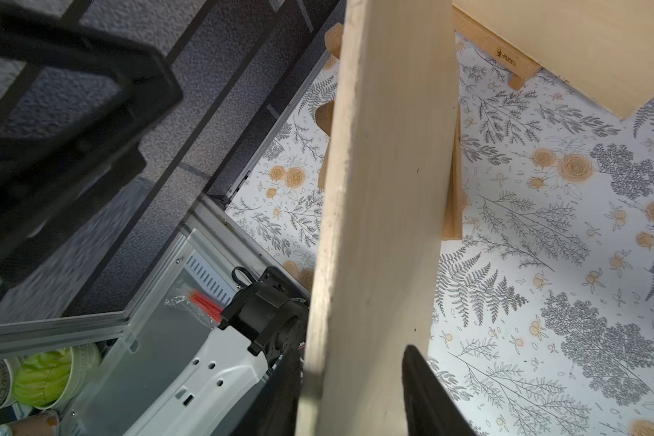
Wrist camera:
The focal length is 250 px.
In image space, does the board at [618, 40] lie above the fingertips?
Yes.
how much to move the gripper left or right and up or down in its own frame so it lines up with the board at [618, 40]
31.2cm right and 12.8cm up.
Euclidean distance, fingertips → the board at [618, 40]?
Approximately 44.4cm.
